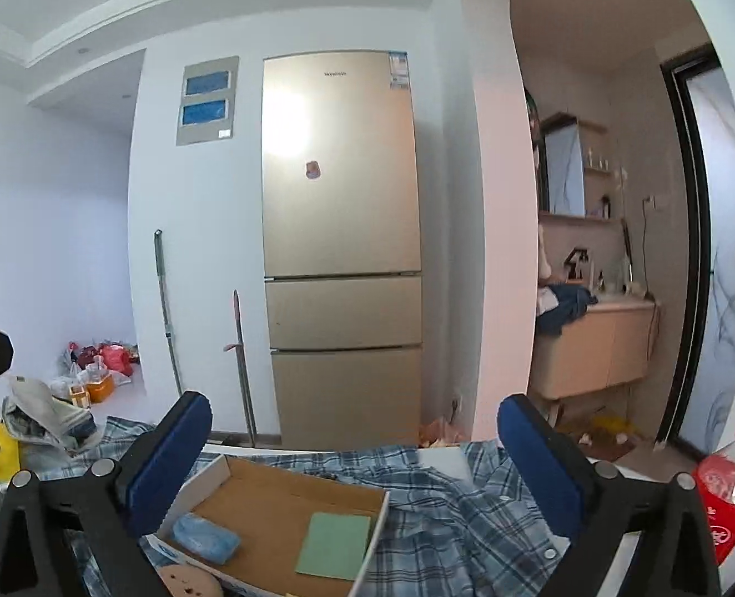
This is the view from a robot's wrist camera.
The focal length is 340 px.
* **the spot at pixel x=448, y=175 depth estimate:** 1.55 m
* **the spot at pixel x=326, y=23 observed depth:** 1.42 m
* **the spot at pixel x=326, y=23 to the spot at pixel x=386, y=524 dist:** 2.10 m
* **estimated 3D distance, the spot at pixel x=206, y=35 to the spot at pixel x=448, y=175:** 1.61 m
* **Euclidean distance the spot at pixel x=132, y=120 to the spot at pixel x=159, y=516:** 3.66 m
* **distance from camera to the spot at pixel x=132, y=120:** 2.38 m
